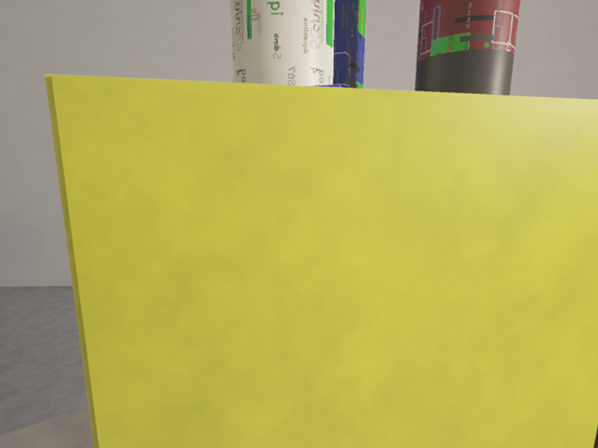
- From this vantage point, how far off is the spot at [245, 74] in centimetres? A rough figure will do. Digits only.
= 28
- Which of the two, the spot at [216, 415] or the spot at [445, 89], is further from the camera?
= spot at [445, 89]
- In terms of depth, which comes first from the camera: the spot at [540, 320] or the spot at [340, 77]?
= spot at [540, 320]
- Does the spot at [445, 82] or the spot at [223, 287] sit farther from the camera?
= spot at [445, 82]
